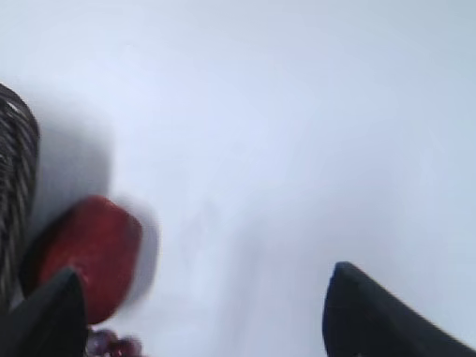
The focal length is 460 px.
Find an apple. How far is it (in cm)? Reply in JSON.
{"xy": [91, 253], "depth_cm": 28.1}
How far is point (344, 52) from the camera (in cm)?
34.4
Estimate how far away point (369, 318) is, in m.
0.092
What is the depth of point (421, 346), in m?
0.080
